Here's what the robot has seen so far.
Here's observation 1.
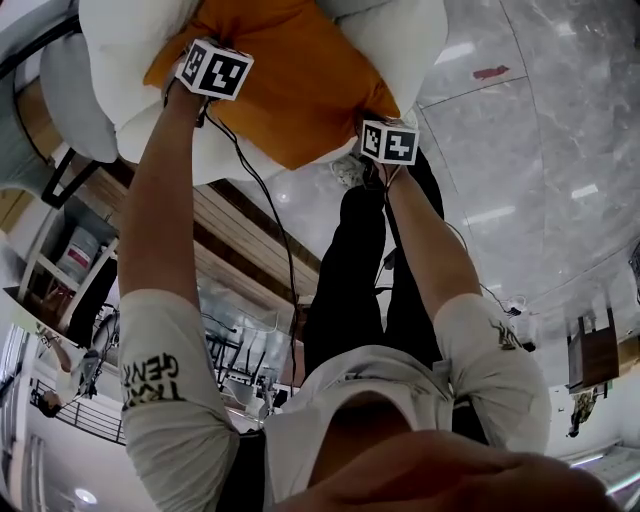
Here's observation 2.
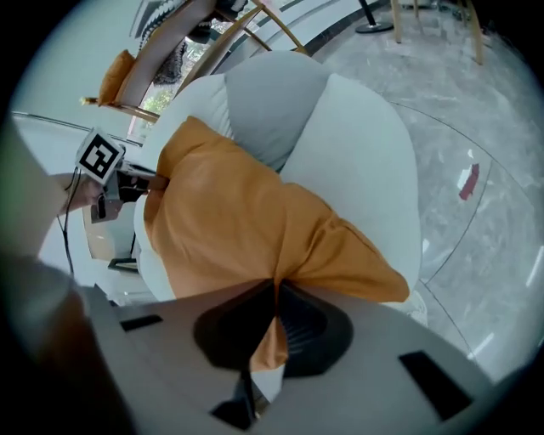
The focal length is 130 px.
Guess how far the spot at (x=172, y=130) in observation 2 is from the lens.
26.7 centimeters.

